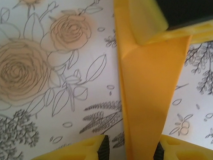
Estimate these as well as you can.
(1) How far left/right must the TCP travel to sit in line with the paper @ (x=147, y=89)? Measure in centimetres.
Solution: 1.1 cm right
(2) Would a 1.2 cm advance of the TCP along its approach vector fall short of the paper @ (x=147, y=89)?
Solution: yep
